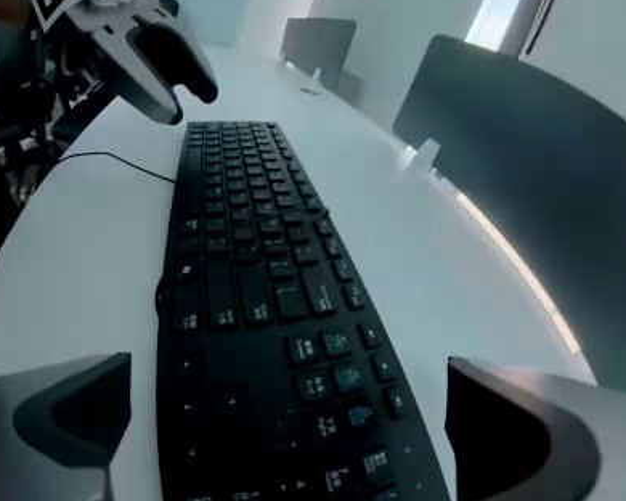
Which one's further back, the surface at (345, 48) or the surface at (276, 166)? The surface at (345, 48)
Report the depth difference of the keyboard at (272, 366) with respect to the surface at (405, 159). -0.335 metres
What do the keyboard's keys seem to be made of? They look like plastic.
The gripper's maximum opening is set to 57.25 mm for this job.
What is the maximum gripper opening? 57.25 mm.
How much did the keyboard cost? Can't tell from the photo.
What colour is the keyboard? The keyboard is black.
